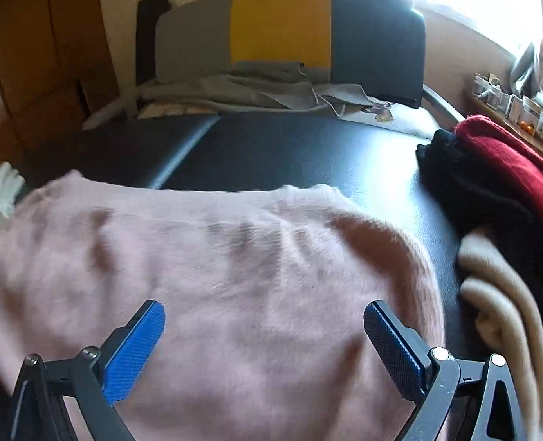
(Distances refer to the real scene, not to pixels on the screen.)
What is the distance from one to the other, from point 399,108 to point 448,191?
0.52 metres

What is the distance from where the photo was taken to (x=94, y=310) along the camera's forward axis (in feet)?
0.38

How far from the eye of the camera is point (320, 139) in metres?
0.32

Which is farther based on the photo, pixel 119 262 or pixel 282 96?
pixel 282 96

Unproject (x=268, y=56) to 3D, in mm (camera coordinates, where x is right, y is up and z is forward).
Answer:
(-6, 587, 714)

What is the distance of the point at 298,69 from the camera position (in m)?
0.66

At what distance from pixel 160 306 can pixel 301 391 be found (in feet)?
0.27

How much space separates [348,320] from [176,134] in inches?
14.72

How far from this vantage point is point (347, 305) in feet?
0.43

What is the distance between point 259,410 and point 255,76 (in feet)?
2.72

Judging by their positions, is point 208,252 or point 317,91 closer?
point 208,252

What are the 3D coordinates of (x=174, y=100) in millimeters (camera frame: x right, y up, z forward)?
(-322, 410, 693)

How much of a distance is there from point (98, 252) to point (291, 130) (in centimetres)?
30.3

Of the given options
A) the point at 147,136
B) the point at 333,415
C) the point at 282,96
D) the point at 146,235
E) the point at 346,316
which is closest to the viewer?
the point at 333,415

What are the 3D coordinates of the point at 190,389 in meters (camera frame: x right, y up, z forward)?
(-0.040, -0.086, 0.095)

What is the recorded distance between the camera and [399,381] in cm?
6.5

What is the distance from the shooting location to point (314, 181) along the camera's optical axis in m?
0.26

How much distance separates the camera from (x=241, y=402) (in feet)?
0.31

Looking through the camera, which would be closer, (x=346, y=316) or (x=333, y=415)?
(x=333, y=415)

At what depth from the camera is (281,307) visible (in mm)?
128

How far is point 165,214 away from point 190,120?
0.30 metres

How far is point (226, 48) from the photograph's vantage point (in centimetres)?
71.9

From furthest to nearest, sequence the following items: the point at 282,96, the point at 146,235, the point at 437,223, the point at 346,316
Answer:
the point at 282,96
the point at 437,223
the point at 146,235
the point at 346,316
